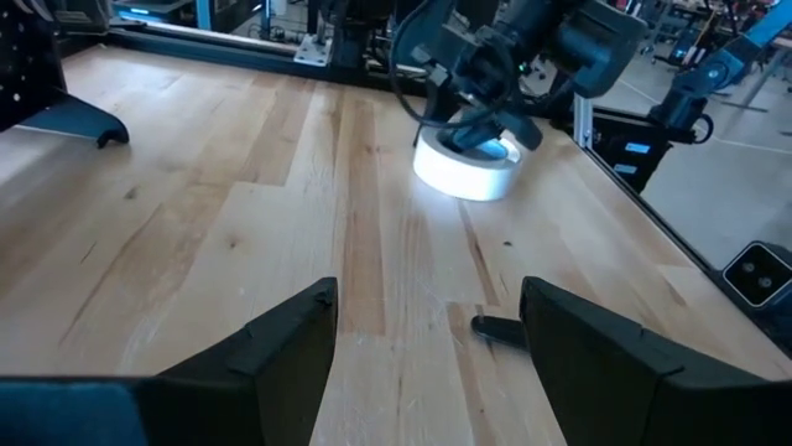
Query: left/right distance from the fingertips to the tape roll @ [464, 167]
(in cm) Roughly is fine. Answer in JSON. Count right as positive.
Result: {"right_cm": 5}
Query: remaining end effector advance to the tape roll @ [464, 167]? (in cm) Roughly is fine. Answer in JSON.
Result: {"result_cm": 30}
